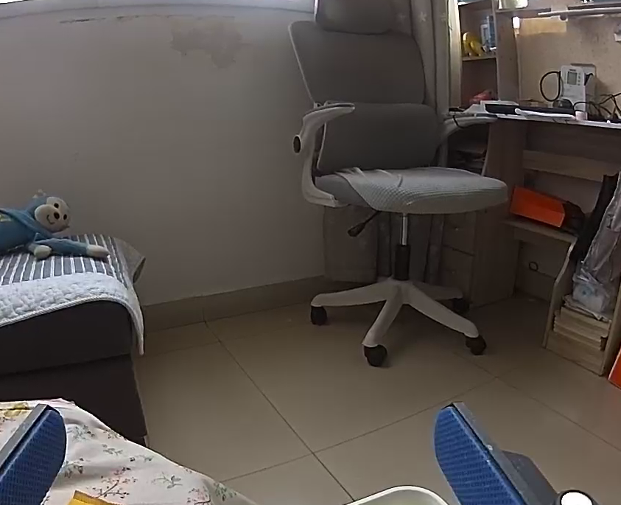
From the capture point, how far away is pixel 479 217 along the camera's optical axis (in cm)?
153.9

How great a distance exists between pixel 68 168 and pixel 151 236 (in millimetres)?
341

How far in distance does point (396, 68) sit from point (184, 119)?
73.5cm

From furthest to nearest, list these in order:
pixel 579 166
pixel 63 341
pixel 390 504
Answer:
pixel 579 166
pixel 63 341
pixel 390 504

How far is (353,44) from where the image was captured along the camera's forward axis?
1417 mm

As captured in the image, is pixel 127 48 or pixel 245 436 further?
pixel 127 48

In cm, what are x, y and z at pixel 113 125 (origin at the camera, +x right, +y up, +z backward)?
(-57.6, 38.7, -123.0)

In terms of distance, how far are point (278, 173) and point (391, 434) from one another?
936 millimetres

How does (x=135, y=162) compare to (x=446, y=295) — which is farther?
(x=446, y=295)

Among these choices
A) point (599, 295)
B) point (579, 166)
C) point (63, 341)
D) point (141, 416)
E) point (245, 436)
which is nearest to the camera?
point (63, 341)

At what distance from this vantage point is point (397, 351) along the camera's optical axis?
130.2 centimetres

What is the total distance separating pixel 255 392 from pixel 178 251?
1.858ft

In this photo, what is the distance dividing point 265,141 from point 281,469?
1035 millimetres

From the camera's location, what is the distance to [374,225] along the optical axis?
1.61 m

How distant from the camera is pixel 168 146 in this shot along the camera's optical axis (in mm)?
1329

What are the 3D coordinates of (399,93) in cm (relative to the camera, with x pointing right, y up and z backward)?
(31.2, 54.0, -146.9)

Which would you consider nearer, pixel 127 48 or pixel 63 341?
pixel 63 341

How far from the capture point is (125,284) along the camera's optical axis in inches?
33.91

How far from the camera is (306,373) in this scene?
118.4cm

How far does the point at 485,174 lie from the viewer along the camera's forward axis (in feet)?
4.91

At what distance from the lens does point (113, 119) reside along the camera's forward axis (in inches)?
48.26

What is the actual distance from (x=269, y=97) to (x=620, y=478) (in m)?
1.46

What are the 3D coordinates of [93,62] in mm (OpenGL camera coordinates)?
(-619, 577, -1155)
